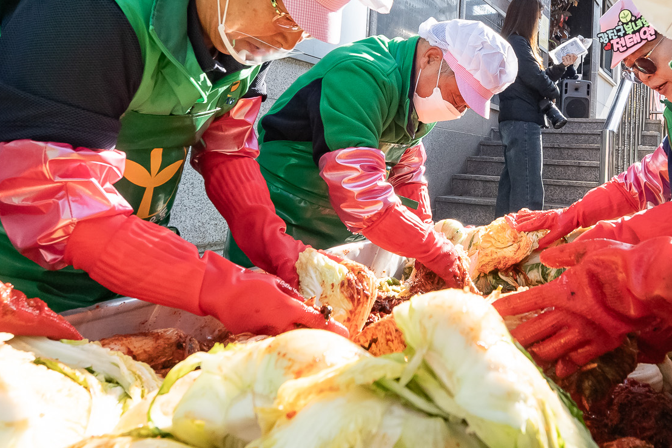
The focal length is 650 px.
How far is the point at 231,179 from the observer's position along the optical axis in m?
2.75

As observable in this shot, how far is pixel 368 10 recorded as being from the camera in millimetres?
6975

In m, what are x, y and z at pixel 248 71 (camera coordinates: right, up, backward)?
(-0.32, 0.59, -2.51)

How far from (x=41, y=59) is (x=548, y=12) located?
1350cm

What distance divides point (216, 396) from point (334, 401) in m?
0.21

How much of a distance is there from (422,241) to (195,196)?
87.4 inches

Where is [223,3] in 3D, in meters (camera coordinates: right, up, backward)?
(-0.36, 0.74, -2.16)

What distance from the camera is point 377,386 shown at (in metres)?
0.84

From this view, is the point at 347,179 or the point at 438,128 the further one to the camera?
the point at 438,128

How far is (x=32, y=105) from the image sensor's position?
1849 mm

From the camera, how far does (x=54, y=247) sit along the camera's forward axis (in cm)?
198

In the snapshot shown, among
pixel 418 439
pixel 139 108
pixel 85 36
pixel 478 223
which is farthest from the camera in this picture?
pixel 478 223

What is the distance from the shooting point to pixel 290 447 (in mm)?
769

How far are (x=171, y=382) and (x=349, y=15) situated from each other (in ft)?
18.1

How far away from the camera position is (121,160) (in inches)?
77.3

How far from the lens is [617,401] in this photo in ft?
5.12

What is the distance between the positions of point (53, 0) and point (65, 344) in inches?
39.9

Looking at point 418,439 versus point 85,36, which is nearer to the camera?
point 418,439

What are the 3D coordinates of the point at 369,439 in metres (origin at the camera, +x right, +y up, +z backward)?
(0.05, -0.24, -0.79)

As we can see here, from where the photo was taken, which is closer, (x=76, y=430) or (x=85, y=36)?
(x=76, y=430)

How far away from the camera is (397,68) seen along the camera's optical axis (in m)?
3.55

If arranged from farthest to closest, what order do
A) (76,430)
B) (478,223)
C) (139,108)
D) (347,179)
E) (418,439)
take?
(478,223) → (347,179) → (139,108) → (76,430) → (418,439)

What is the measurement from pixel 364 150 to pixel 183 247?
1.35 meters
